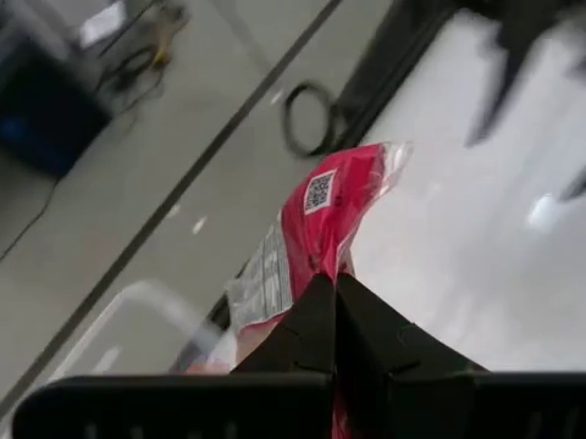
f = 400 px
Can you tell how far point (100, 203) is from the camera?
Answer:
7.0 feet
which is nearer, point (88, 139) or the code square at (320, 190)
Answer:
the code square at (320, 190)
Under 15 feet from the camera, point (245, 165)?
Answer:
yes
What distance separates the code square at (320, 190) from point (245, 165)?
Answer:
5.8 feet
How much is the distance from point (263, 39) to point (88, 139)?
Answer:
3.9 feet
